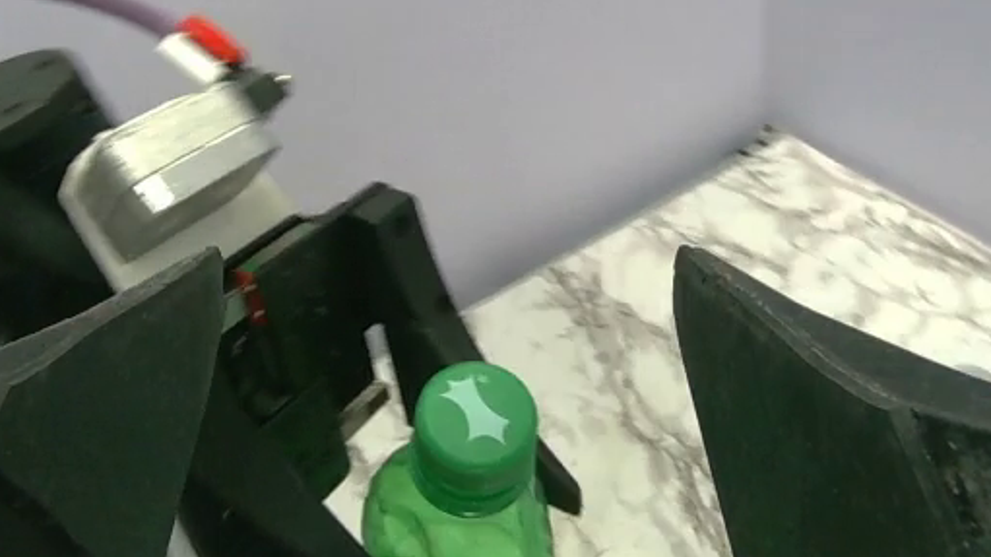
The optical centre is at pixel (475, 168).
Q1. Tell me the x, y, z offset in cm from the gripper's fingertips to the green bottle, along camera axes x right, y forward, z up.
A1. [0.0, 4.9, -7.2]

